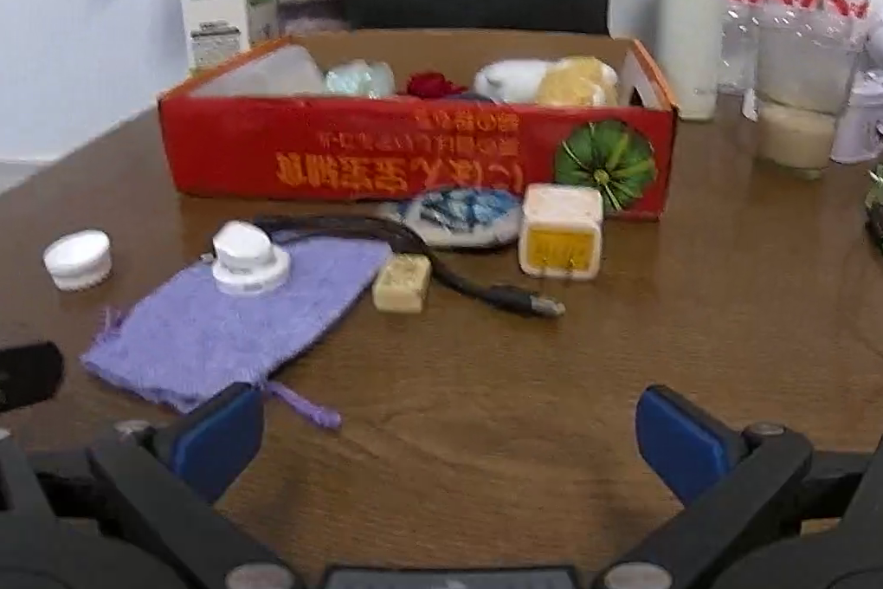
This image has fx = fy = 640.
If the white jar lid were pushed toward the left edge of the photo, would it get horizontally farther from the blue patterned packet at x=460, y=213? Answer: yes
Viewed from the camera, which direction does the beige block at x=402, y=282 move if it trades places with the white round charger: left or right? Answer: left
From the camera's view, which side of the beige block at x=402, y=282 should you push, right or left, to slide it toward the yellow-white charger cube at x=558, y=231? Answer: left
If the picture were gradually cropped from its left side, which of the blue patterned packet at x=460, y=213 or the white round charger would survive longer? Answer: the blue patterned packet
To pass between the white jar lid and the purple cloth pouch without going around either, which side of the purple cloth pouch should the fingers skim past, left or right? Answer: left
